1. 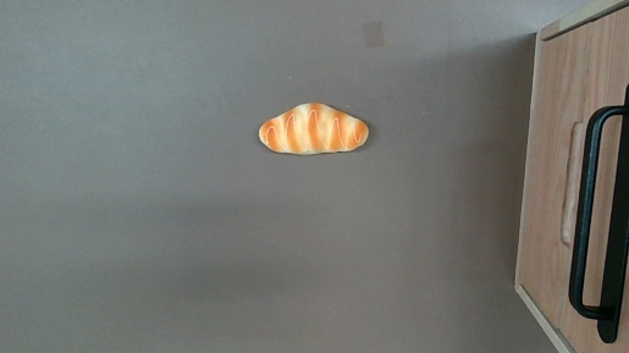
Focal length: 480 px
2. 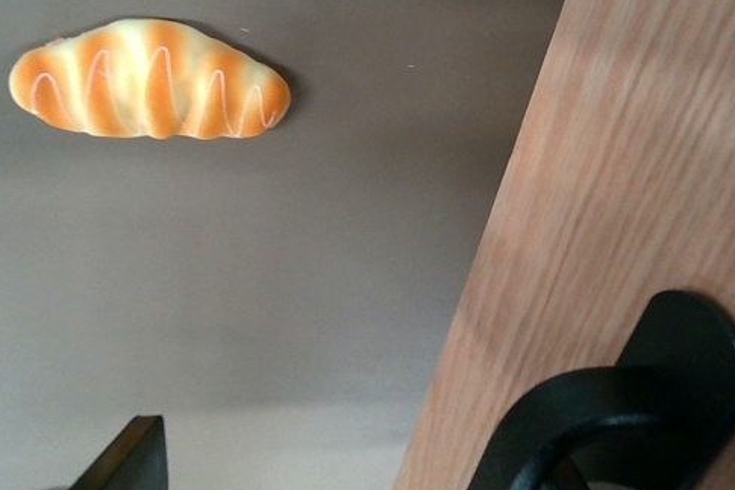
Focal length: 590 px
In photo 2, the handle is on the right.
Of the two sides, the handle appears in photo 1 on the right.
